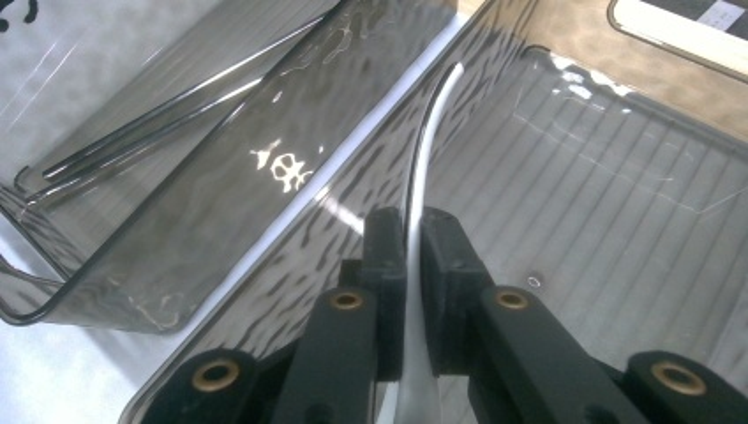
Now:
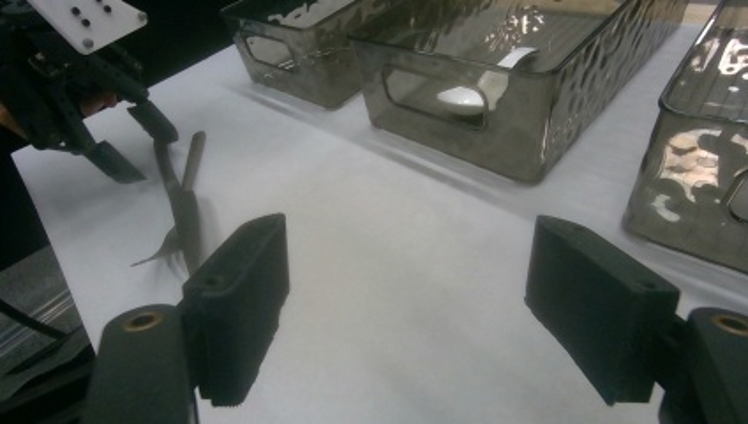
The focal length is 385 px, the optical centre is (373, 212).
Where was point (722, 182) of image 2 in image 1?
out of view
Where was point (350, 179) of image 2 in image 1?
out of view
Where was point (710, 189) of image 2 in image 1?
out of view
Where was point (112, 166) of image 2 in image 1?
out of view
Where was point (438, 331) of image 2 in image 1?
out of view
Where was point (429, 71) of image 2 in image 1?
out of view
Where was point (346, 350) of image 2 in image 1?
out of view
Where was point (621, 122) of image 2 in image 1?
out of view
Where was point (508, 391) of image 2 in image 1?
out of view
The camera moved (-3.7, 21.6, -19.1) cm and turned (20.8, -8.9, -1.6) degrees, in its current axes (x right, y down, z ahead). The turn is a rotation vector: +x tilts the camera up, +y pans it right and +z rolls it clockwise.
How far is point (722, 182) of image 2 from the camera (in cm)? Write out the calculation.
Same point in image 1: out of view, so can't triangulate
Estimated depth ≈ 15.6 cm
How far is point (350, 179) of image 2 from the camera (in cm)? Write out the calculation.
Same point in image 1: out of view, so can't triangulate
Estimated depth ≈ 28.3 cm
